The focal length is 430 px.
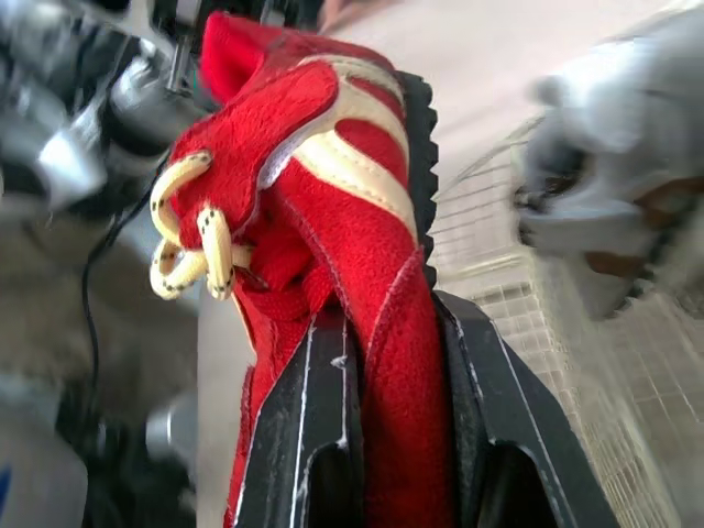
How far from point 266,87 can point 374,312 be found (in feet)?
0.183

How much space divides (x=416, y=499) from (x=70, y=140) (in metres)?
0.377

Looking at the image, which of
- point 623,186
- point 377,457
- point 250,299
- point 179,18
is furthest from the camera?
point 179,18

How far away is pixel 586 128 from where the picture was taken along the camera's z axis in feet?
0.422

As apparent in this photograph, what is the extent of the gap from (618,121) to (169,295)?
0.424 feet

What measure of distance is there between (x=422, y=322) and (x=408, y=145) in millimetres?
48

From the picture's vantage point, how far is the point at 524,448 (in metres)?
0.056

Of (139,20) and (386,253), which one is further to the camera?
(139,20)

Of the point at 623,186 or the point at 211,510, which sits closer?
the point at 623,186

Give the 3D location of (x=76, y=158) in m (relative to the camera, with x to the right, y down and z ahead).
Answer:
(-0.213, -0.085, 0.335)

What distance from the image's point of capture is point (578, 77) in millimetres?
127

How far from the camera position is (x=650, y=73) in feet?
0.378

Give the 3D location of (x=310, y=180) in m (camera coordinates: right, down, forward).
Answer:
(-0.007, -0.016, 0.081)

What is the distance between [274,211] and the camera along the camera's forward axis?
0.279 feet

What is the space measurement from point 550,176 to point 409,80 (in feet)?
0.241

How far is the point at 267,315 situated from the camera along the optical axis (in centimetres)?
9.3

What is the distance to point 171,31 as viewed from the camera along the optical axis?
18.6 centimetres

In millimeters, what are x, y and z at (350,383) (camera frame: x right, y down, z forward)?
(0, 16, 61)

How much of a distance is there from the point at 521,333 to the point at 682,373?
8.8 centimetres

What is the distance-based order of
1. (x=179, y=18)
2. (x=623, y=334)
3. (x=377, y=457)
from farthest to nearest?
(x=623, y=334) → (x=179, y=18) → (x=377, y=457)

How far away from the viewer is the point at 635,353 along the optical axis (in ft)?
0.837

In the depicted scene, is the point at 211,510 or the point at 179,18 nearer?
the point at 179,18

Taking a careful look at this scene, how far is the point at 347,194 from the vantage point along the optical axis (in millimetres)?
78
